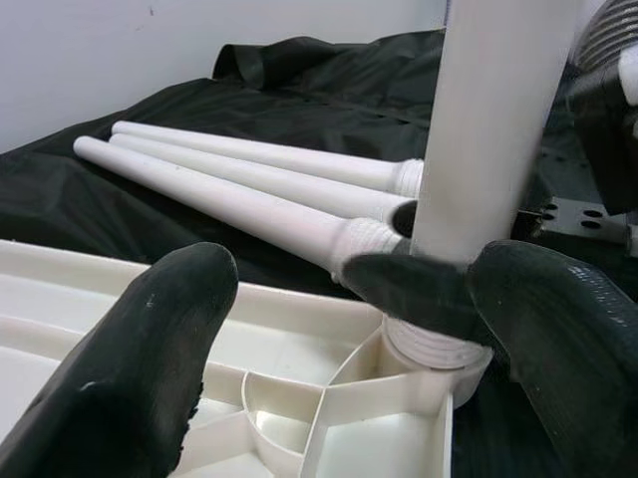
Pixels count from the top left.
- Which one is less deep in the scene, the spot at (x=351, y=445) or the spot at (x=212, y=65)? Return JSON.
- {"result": "spot at (x=351, y=445)"}
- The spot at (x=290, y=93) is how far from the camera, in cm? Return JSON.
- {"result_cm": 76.9}
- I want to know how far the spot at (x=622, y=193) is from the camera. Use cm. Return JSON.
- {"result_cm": 13.1}
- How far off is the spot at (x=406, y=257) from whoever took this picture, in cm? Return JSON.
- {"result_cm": 16.5}
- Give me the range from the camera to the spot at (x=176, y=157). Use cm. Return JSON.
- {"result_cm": 43.8}
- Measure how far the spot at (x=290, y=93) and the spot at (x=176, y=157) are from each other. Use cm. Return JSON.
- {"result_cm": 39.3}
